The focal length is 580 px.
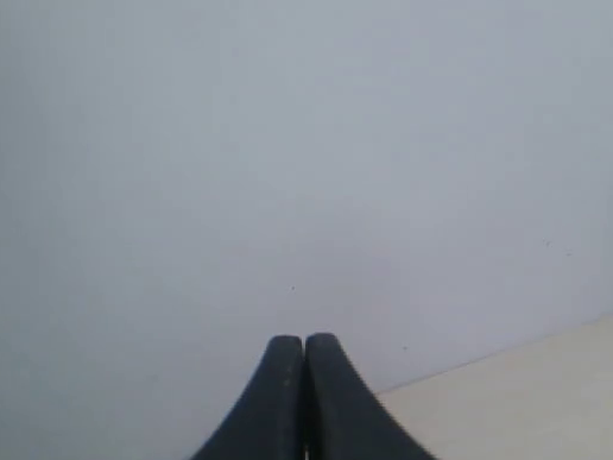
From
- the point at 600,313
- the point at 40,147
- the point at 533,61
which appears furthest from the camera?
the point at 40,147

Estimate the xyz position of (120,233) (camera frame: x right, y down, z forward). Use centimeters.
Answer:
(-23.3, 0.4, 73.1)

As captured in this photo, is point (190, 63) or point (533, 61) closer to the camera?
point (533, 61)

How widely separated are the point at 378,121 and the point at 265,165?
0.139 metres

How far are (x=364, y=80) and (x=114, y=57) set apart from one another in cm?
29.1

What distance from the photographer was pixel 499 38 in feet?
1.973

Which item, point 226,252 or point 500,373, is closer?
point 500,373

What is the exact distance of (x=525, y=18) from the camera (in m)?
0.592

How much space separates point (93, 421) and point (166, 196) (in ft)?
1.106

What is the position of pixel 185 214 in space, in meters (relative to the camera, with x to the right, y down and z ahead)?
(-0.147, -0.019, 0.710)

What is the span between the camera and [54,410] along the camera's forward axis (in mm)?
810

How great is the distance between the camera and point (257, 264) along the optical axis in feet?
2.331

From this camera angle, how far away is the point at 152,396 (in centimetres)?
77.9

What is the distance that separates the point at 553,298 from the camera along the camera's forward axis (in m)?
0.660

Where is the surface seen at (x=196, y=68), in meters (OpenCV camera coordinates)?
(-0.125, -0.184, 0.661)

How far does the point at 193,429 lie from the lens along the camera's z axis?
782 mm

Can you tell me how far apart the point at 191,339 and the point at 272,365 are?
2.210 ft

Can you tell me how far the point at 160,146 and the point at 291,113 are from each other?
0.539 feet

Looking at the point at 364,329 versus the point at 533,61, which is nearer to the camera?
the point at 533,61

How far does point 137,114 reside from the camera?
0.688 meters

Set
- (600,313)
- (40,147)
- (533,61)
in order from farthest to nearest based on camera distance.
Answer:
(40,147) > (600,313) > (533,61)

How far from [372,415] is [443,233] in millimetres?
593

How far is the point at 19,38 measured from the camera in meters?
0.687
